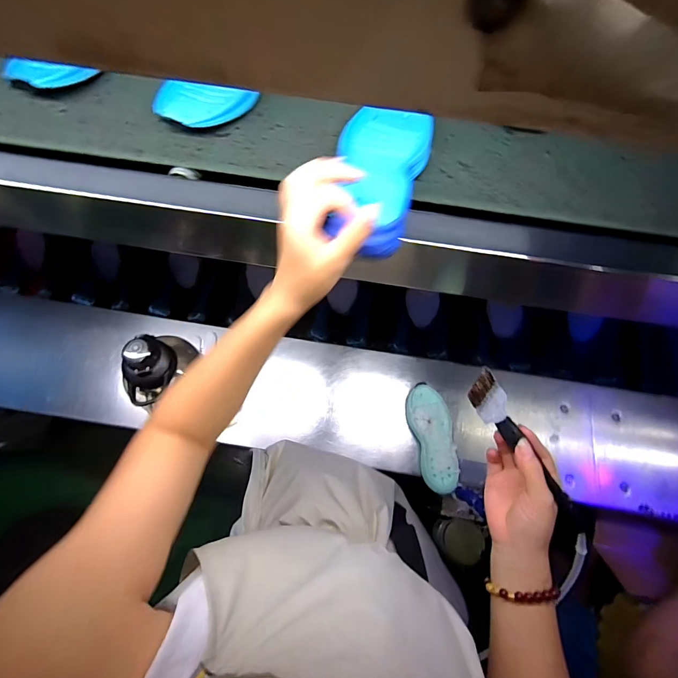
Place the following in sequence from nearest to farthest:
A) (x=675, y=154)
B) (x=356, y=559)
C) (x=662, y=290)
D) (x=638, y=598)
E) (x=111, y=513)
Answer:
(x=111, y=513) < (x=356, y=559) < (x=675, y=154) < (x=638, y=598) < (x=662, y=290)

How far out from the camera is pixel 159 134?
1.337 ft

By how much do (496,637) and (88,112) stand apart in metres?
0.727

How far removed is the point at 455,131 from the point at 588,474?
0.679 m

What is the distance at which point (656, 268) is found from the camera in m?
0.564

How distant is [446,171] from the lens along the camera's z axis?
1.294ft

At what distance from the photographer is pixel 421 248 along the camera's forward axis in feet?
2.236

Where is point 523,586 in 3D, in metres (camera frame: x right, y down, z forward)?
(0.172, 0.230, 0.328)

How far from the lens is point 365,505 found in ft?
1.572

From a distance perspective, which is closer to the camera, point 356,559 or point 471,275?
point 356,559

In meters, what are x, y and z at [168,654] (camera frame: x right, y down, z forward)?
(-0.084, 0.155, 0.175)

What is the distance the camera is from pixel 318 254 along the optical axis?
28.6 centimetres

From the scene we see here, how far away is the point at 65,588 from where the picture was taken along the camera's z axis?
193mm

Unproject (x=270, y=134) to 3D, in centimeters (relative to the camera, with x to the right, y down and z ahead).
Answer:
(-8.1, -24.1, 41.0)

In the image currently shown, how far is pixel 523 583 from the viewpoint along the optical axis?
0.329m

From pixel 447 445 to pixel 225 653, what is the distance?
1.778 ft

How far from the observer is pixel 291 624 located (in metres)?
0.210

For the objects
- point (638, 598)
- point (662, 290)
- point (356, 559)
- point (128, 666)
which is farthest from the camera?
point (662, 290)

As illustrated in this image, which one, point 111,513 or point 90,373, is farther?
point 90,373

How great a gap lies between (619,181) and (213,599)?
0.554 m

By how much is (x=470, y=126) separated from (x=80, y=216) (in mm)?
834

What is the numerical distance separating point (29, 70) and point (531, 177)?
0.591 meters

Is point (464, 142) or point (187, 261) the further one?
point (187, 261)
